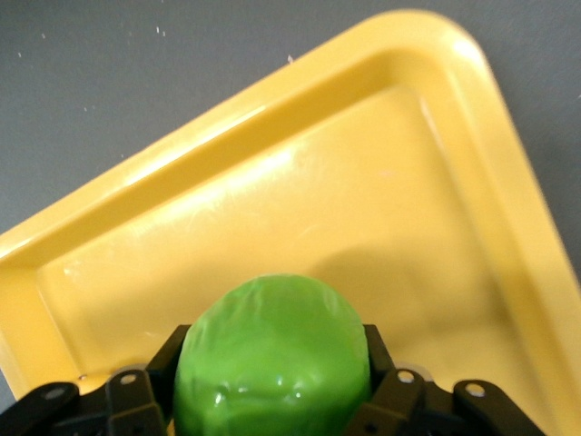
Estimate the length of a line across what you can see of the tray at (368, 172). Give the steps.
Real size ≈ 23.4 cm
Opposite edges: (71, 193), (554, 227)
Apparent size = sqrt((554 - 71)^2 + (227 - 193)^2) = 484 px
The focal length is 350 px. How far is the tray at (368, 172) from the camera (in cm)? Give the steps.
Depth = focal length * real size / apparent size = 350 * 23.4 / 484 = 16.9 cm
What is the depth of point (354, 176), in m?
0.181
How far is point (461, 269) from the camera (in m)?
0.174
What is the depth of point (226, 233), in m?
0.203
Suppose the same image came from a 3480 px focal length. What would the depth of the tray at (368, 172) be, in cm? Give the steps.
Depth = focal length * real size / apparent size = 3480 * 23.4 / 484 = 168.2 cm
